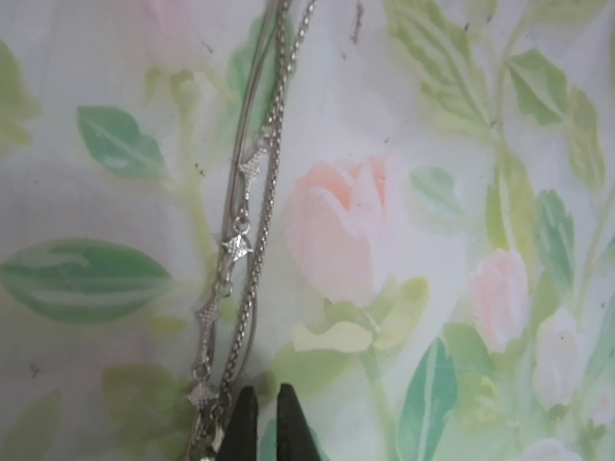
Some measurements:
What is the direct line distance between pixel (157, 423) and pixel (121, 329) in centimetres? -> 2.7 cm.
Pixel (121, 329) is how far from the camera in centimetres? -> 8.1 cm.
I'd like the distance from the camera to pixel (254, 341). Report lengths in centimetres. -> 9.8 cm.
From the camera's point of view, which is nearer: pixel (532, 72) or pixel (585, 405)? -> Pixel (532, 72).
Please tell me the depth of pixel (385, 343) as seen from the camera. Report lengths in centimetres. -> 11.9 cm.
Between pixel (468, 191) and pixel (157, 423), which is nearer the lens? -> Pixel (157, 423).
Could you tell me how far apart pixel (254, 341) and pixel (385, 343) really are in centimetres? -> 4.8 cm.
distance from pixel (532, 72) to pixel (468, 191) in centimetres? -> 5.1 cm.
